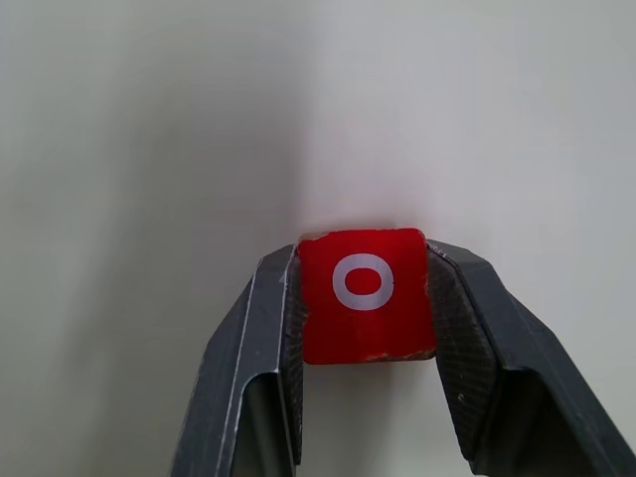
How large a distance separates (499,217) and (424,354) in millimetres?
46

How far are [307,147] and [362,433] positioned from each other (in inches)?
2.98

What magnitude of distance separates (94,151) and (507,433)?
0.372 feet

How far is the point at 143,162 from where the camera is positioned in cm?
10.5

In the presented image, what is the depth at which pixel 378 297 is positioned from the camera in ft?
0.299

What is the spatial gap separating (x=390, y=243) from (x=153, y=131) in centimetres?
7.0

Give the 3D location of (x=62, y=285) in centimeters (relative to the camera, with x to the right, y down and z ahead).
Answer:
(-6.3, 1.2, 9.8)

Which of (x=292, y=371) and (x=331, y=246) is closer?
(x=292, y=371)

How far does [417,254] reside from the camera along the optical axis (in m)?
0.093

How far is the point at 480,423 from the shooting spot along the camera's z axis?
0.207 feet

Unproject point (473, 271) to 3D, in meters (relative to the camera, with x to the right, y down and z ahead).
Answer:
(0.030, 0.006, 0.074)

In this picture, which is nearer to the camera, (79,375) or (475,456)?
(475,456)

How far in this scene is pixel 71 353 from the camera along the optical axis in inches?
3.72

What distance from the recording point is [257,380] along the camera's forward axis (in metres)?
0.058

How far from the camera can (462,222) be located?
0.108 meters

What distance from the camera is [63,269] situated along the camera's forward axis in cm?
9.8

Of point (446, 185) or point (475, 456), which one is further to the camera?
point (446, 185)

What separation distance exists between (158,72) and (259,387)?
94mm

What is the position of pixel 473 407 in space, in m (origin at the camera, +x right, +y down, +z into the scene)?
(0.027, 0.028, 0.064)

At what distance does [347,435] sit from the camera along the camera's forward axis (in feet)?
0.311

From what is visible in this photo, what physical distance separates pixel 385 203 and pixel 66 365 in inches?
3.56
